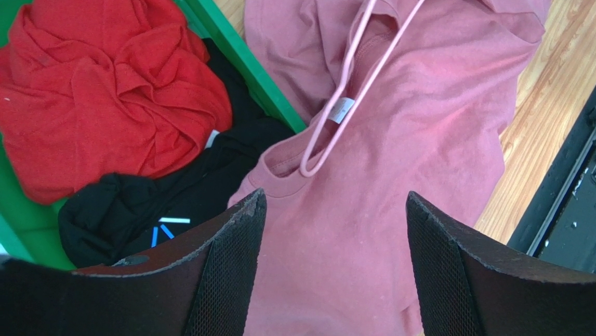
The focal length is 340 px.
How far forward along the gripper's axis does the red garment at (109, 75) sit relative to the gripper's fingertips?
Approx. 14.7 centimeters.
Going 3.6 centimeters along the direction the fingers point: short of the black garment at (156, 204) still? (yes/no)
Yes.
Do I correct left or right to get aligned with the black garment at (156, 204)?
Left.
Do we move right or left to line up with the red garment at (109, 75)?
Left.
